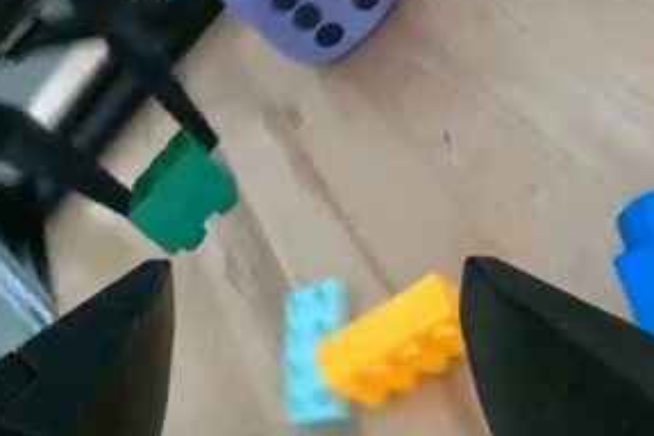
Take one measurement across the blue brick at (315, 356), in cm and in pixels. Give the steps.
Real span ~ 6.3 cm
Opposite edges: (314, 285), (317, 423)
Span in pixels = sqrt((317 - 314)**2 + (423 - 285)**2) = 138 px
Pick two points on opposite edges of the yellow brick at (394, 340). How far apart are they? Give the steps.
Real span ~ 3.4 cm
Opposite edges: (376, 310), (419, 379)
Span in pixels = sqrt((419 - 376)**2 + (379 - 310)**2) = 81 px
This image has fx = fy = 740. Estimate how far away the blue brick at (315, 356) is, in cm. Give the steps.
Distance = focal length * real span / span in pixels = 740 * 6.3 / 138 = 33.8 cm
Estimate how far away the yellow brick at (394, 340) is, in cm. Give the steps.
Distance = focal length * real span / span in pixels = 740 * 3.4 / 81 = 31.1 cm
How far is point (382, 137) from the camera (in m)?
0.38
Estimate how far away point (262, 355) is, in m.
0.38
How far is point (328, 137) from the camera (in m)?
0.41
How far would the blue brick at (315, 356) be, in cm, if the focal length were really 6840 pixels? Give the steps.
Distance = focal length * real span / span in pixels = 6840 * 6.3 / 138 = 312.3 cm
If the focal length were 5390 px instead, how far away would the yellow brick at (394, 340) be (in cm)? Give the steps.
Distance = focal length * real span / span in pixels = 5390 * 3.4 / 81 = 226.2 cm
